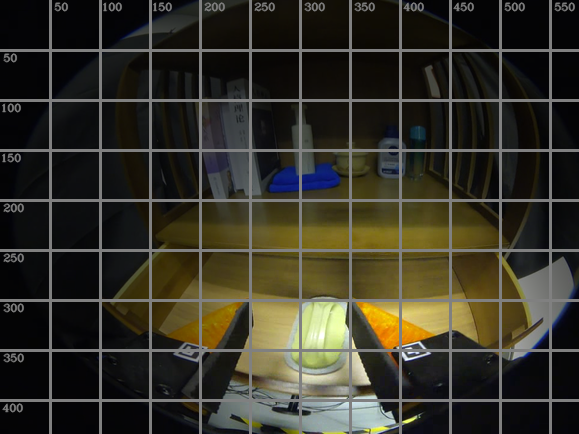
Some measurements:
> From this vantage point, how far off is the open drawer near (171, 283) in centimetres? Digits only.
27.0
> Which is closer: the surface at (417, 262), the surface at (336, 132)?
surface at (417, 262)
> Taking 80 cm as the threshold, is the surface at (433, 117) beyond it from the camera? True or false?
False.
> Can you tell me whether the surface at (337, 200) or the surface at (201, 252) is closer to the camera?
surface at (337, 200)
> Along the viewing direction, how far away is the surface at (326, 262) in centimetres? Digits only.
33.5
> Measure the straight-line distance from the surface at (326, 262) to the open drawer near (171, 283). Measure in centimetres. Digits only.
27.3
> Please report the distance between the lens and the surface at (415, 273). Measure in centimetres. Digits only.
27.3
